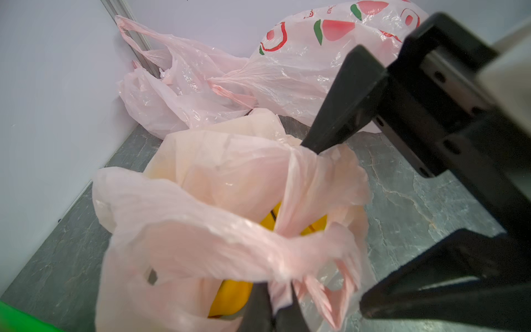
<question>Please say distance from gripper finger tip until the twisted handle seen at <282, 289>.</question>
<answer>That's about 2.5cm.</answer>
